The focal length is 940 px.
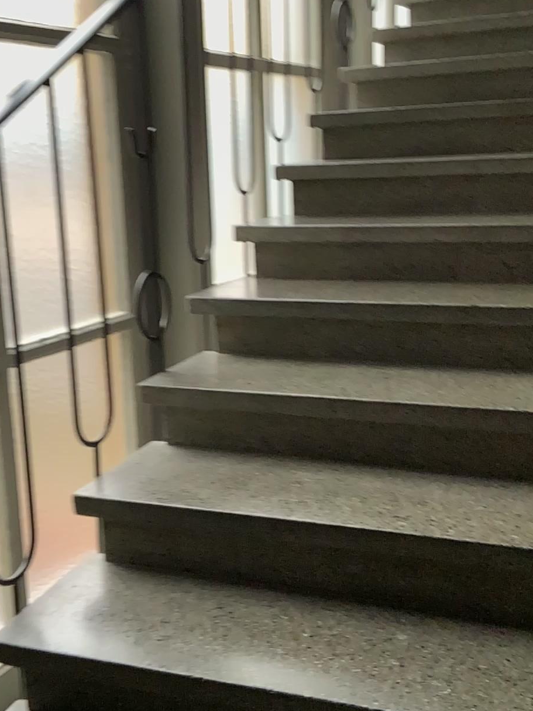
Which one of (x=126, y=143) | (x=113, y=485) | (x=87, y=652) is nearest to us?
(x=87, y=652)

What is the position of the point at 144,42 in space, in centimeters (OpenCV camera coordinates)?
(-37, -96, 283)

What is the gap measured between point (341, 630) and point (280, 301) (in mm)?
979

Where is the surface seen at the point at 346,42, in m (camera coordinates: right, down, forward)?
(0.31, -1.23, 3.64)

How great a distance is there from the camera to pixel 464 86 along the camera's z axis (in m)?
3.21

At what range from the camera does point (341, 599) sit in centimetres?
181

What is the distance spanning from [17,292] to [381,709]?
1357 mm

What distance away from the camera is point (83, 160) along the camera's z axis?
8.27 feet

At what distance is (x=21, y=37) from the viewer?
95.6 inches

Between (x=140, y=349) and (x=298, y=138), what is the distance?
101cm

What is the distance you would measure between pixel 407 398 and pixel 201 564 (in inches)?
22.5

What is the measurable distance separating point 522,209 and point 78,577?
1648mm

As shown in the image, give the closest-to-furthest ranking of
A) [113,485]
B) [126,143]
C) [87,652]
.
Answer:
[87,652] < [113,485] < [126,143]

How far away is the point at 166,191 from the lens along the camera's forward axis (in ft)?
9.76

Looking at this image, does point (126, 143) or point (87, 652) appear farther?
point (126, 143)

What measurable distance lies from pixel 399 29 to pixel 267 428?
7.25ft

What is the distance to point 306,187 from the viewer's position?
3.12 m

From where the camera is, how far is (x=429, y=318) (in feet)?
7.48

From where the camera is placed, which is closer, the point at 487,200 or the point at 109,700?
the point at 109,700

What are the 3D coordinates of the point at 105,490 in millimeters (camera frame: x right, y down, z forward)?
(-350, 291, 2022)

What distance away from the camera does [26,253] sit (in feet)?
7.61

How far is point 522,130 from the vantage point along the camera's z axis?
9.70 feet
